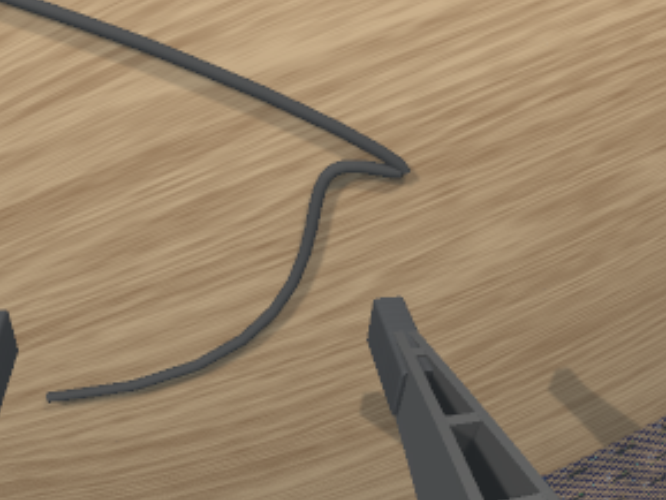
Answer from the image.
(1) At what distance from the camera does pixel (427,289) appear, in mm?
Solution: 320
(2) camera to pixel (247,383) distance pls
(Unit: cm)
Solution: 33.2
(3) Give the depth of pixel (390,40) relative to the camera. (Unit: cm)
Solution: 24.6
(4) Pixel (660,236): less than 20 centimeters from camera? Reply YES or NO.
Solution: NO.
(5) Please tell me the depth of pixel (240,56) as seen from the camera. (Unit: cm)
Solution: 23.7
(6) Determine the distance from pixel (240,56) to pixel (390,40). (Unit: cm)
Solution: 6.2
